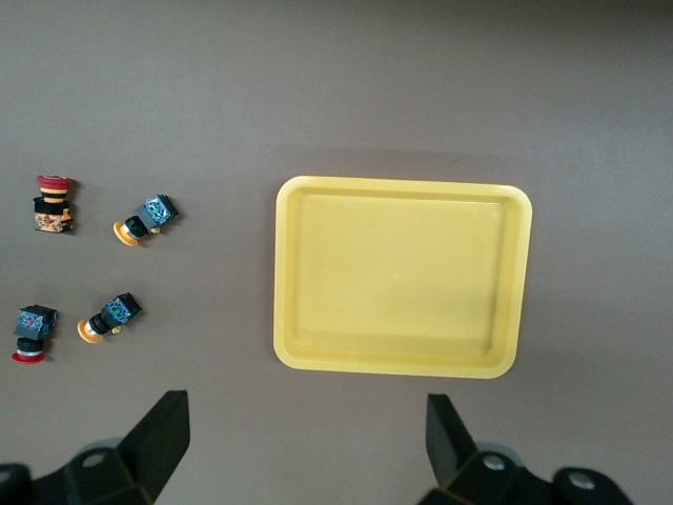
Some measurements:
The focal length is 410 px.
Please tell me the depth of the yellow tray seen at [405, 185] as seen from the camera.
0.528m.
What would it take, sideways and vertically, for the arm to point at the yellow tray?
0.100m to the right / 0.105m up.
